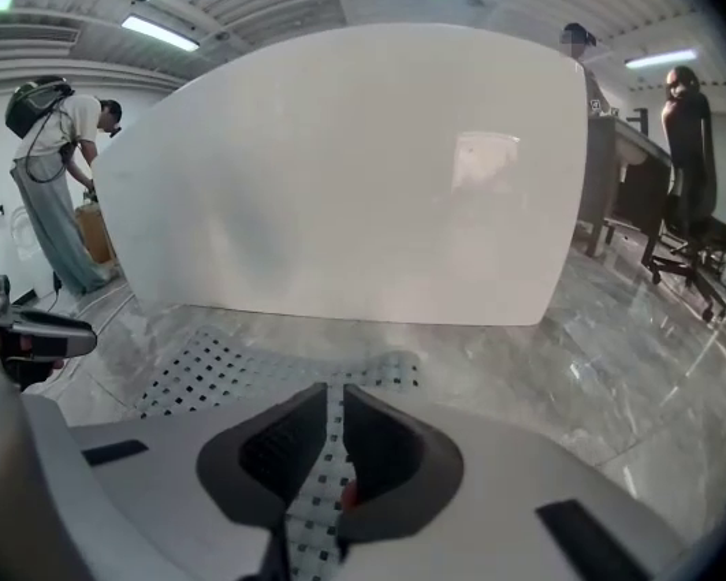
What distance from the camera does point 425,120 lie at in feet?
0.852

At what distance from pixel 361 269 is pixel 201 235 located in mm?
388

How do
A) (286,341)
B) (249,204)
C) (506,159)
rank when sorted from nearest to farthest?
(506,159) < (249,204) < (286,341)

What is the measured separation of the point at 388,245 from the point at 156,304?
78.5 cm

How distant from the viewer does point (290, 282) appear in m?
0.435

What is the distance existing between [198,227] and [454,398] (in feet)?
2.046

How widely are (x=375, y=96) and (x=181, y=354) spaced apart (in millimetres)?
560

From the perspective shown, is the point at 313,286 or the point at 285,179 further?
the point at 313,286

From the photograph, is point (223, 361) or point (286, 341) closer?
point (223, 361)

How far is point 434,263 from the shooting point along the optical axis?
382 millimetres

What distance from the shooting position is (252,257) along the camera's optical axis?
41.2cm

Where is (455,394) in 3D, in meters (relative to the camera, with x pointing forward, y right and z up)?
(0.305, 0.152, -0.167)

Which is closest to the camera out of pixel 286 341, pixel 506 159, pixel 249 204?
pixel 506 159

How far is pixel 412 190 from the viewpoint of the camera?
32.0 centimetres

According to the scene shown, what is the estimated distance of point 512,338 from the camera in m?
0.400

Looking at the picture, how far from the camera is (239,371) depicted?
31.8 centimetres

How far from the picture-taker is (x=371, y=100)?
0.249 metres

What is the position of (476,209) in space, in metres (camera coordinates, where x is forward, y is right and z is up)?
(0.324, 0.198, 0.137)

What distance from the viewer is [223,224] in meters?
0.376

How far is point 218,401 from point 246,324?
0.219 metres

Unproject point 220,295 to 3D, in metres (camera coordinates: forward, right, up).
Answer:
(0.479, -0.381, -0.017)

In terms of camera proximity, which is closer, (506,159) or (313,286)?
(506,159)

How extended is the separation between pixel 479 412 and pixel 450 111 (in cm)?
46.0
